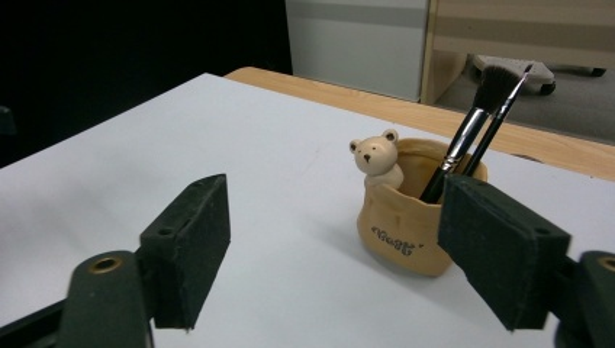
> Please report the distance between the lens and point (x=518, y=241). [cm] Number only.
6.6
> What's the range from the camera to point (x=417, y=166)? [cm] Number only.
24.8
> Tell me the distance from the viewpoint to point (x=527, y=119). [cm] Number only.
139.3
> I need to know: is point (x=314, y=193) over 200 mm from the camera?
yes
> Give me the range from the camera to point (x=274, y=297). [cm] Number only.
23.6
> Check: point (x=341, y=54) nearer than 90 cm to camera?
no
